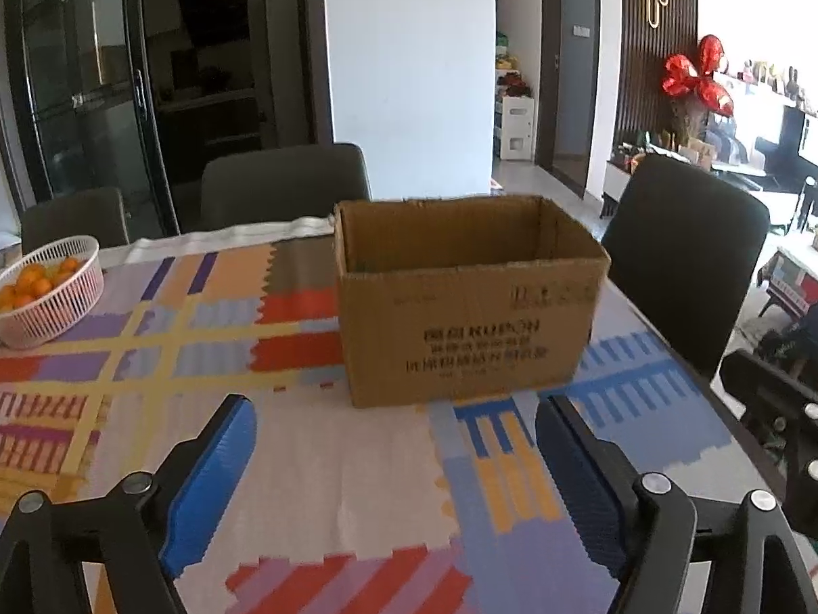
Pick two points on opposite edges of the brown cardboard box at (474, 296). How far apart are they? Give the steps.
True span ≈ 20.5 cm
Edge pixels: (468, 198), (480, 395)
Apparent span = sqrt((480 - 468)^2 + (395 - 198)^2) = 197 px
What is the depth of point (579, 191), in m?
2.917
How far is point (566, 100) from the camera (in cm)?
317.3
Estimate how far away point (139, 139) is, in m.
1.394
